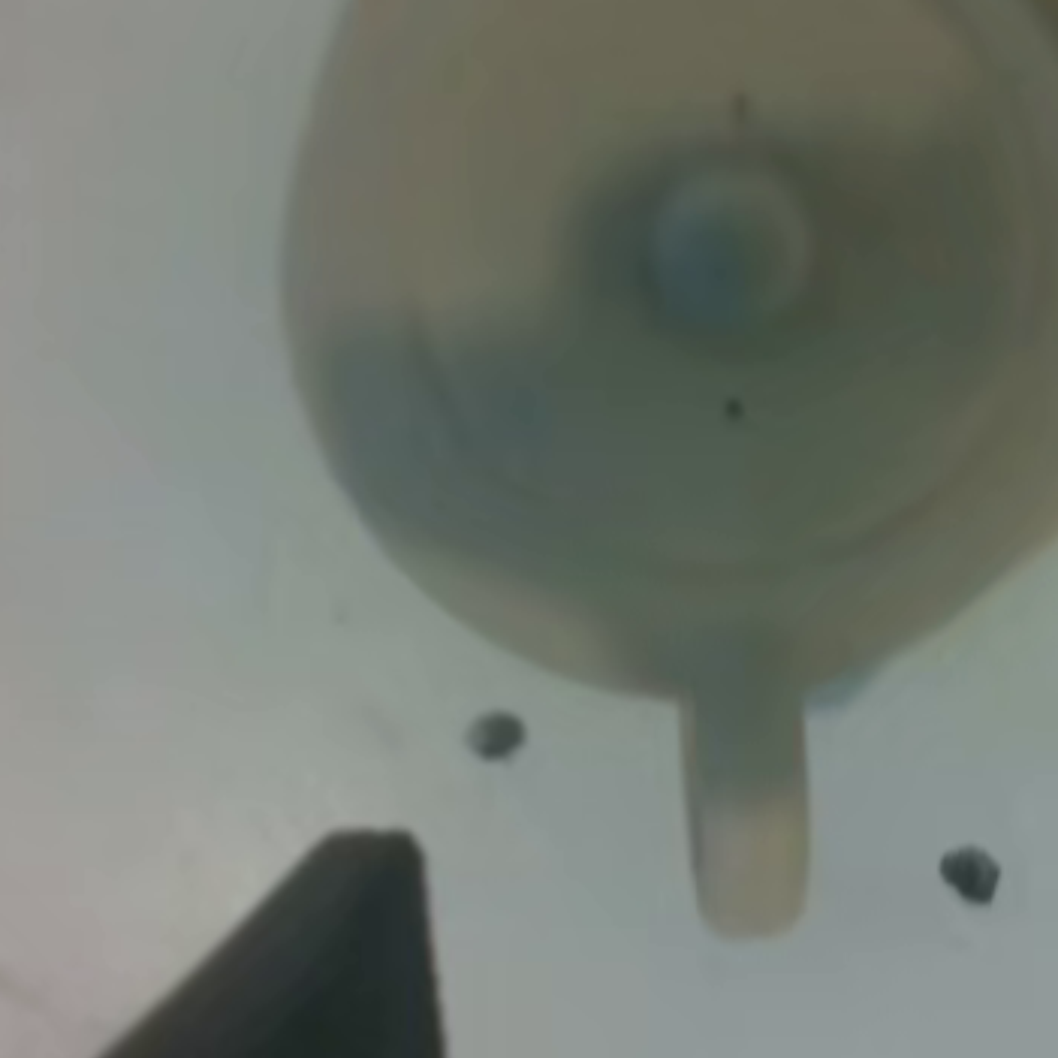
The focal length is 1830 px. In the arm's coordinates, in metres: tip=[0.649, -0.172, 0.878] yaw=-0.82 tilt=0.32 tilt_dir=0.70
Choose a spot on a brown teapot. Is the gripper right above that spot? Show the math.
Brown teapot: at (730, 281)
Going straight down, the gripper lands at: (721, 592)
Offset right in the image ≈ 0.001 m
Offset up in the image ≈ 0.040 m
Image right, in the arm's axes = (cos(yaw), sin(yaw)) = (cos(-0.82), sin(-0.82)) = (0.682, -0.731)
Image up, in the arm's axes = (-sin(yaw), cos(yaw)) = (0.731, 0.682)
Move = offset right * image right + offset up * image up = 0.001 * (0.682, -0.731) + 0.040 * (0.731, 0.682) = (0.030, 0.027) m
Target = tip + move = (0.649, -0.172) + (0.030, 0.027) = (0.679, -0.145) m
Distance to move = sqrt(0.030^2 + 0.027^2) = 0.040 m
Lined up (within 0.02 m)? 0.040 >= 0.02, so no
